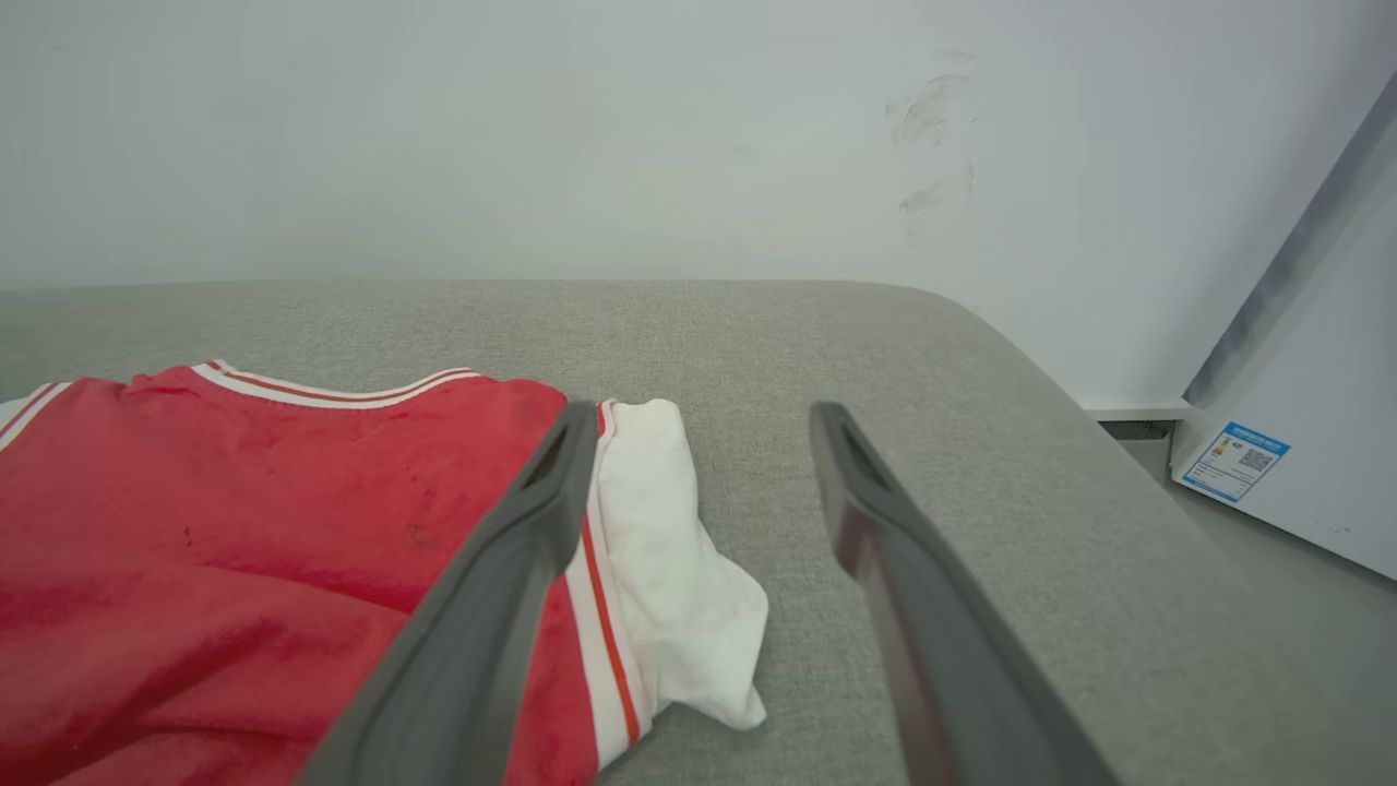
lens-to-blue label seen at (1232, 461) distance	70.8 centimeters
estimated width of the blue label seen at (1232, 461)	11.3 centimeters
